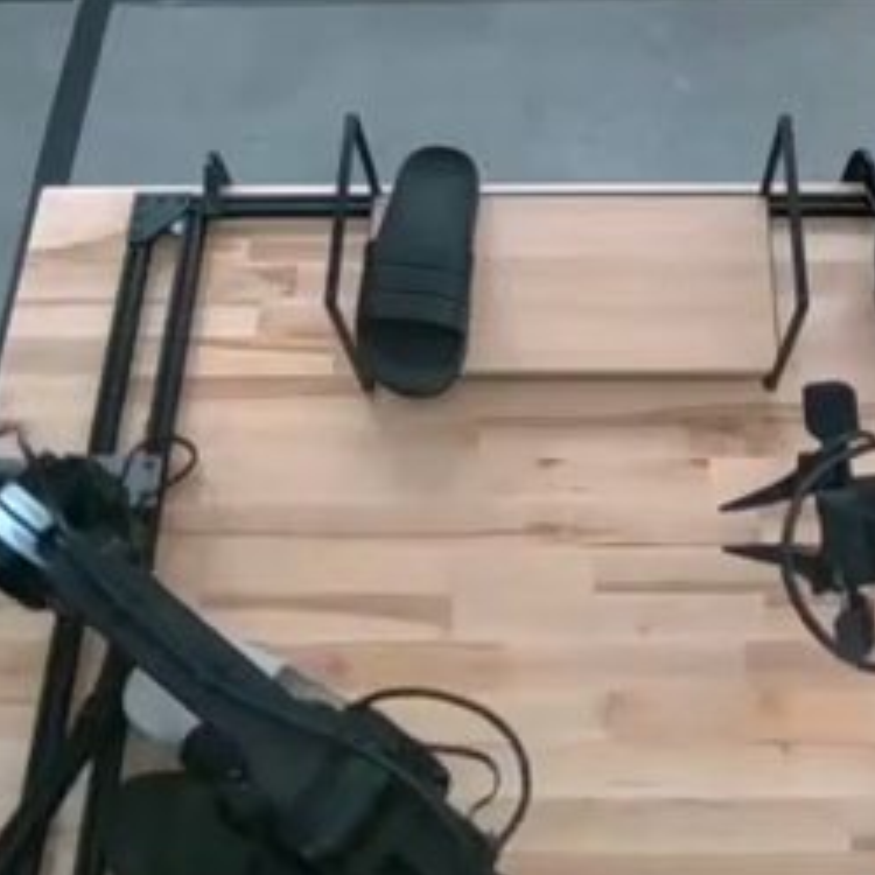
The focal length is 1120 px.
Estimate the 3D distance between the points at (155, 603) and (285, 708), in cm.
9.2
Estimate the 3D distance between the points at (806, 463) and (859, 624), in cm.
11.0
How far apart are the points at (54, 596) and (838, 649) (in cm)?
47.5
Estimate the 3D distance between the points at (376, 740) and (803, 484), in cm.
32.1
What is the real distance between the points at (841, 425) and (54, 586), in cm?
48.6
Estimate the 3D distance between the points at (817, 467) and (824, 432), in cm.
2.7
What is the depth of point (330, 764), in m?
0.59
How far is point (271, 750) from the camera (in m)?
0.59
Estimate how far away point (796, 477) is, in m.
0.75
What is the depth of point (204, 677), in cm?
60.4
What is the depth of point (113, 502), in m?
0.67
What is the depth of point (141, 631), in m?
0.61
